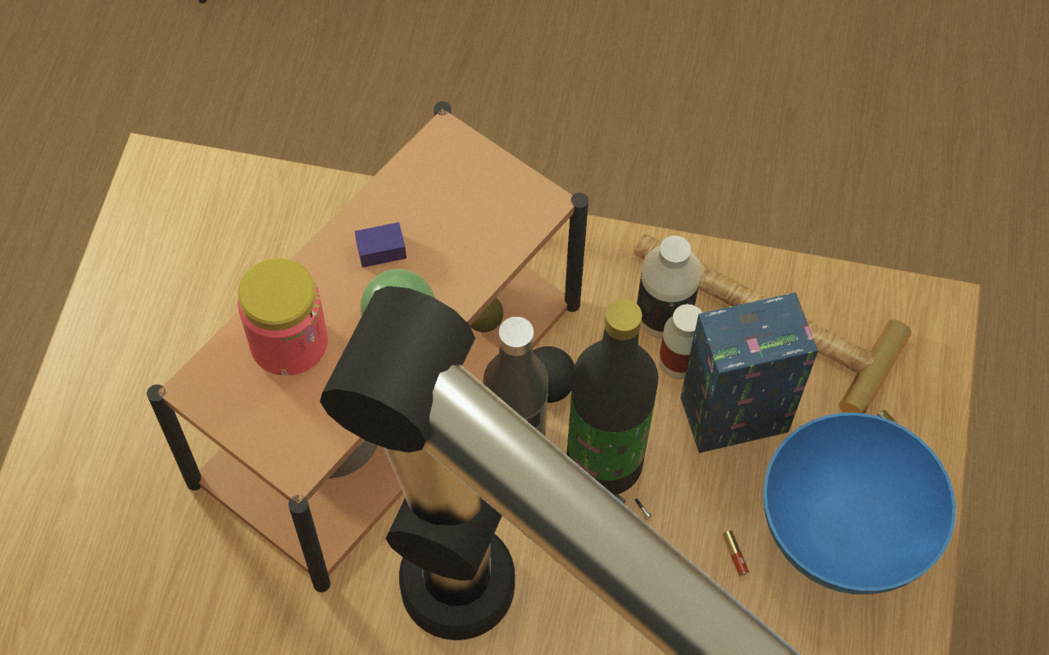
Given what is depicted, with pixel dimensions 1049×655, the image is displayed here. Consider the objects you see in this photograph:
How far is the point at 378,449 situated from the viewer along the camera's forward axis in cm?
161.7

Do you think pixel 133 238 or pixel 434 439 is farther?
pixel 133 238

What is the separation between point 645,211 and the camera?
2.73m

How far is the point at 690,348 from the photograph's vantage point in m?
1.61

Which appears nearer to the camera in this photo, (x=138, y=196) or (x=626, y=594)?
(x=626, y=594)

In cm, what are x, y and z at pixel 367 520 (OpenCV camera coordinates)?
(-15.1, 18.5, 158.2)

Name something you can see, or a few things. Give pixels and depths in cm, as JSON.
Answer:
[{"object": "bottle", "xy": [613, 401], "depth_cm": 143.6}, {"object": "battery", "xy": [735, 553], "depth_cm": 157.2}]

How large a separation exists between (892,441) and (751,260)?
0.26 meters

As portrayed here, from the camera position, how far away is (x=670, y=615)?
1157 mm

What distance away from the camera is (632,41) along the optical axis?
289.5cm

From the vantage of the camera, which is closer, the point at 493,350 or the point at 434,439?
the point at 434,439

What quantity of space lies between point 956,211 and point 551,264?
1223 mm

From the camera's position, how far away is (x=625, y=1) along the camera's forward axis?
293.7cm

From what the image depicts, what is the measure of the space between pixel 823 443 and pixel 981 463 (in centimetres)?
101.6

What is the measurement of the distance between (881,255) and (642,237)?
107.7cm

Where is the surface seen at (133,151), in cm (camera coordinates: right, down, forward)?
(-42.5, -19.1, 179.5)

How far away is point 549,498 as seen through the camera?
1158 millimetres

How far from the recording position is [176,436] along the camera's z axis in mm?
1500
